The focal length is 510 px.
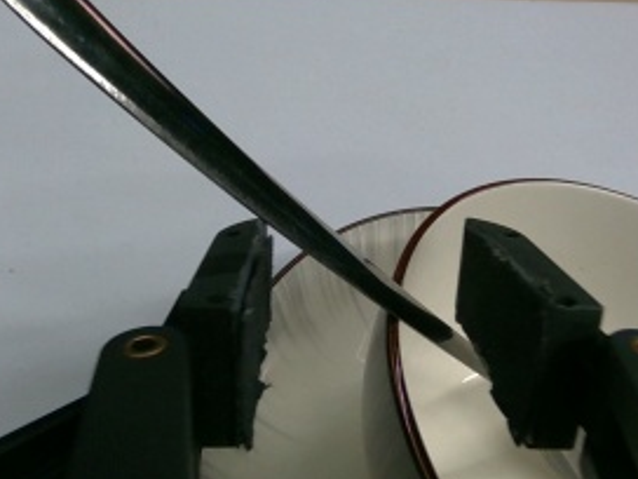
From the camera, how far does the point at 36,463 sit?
62 millimetres

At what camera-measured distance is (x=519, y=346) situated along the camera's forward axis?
3.04 inches

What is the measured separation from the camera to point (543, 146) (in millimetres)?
276

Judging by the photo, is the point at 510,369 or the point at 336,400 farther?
the point at 336,400

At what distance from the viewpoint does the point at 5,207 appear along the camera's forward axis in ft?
0.59

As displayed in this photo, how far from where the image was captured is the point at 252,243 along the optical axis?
9.0cm

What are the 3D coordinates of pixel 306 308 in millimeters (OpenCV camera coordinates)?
(-4, 20, 148)

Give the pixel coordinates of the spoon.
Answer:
(212,158)

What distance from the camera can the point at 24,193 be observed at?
0.605ft

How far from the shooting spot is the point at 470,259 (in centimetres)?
9.3

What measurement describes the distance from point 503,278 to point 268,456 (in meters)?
0.08

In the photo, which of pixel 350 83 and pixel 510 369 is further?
pixel 350 83

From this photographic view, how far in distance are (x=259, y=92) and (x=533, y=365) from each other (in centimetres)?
21.2

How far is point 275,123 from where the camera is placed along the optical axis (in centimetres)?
24.1

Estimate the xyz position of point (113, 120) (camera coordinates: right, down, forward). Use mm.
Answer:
(-89, -52, 219)

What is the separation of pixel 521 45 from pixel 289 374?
31.7 cm

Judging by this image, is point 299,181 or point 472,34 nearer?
point 299,181

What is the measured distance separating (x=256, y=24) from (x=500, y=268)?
0.26 metres
